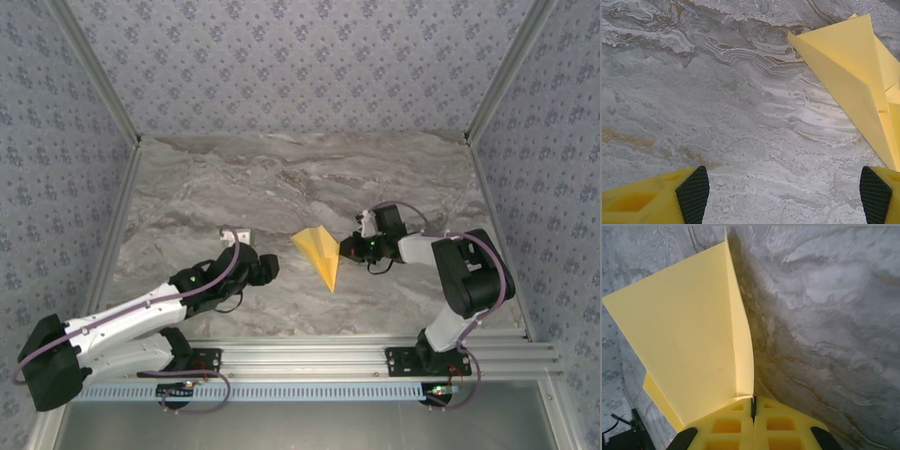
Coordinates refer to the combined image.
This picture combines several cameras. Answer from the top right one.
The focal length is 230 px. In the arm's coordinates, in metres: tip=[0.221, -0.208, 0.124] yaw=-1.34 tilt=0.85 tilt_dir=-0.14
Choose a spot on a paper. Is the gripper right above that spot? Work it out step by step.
Paper: at (854, 69)
Where the gripper would land: (733, 175)
Offset right in the image ≈ 0.113 m
Offset up in the image ≈ 0.102 m
Image right, in the arm's axes = (cos(yaw), sin(yaw)) = (cos(-1.34), sin(-1.34)) = (0.229, -0.973)
Image up, in the arm's axes = (-sin(yaw), cos(yaw)) = (0.973, 0.229)
Move = offset right × image right + offset up × image up = 0.113 × (0.229, -0.973) + 0.102 × (0.973, 0.229) = (0.125, -0.087) m
New position = tip + move = (0.221, -0.208) + (0.125, -0.087) = (0.346, -0.295) m
Distance to move = √(0.125² + (-0.087)²) = 0.152 m
Lined up (within 0.02 m)? 0.152 ≥ 0.02, so no
